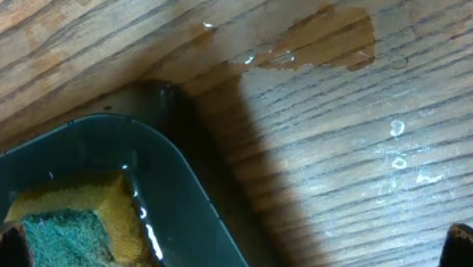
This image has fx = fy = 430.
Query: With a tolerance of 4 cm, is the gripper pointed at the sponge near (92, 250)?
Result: No
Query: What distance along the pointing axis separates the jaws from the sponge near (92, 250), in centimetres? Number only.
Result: 5.3
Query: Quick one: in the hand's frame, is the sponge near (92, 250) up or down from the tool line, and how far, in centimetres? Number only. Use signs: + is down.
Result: 5.5
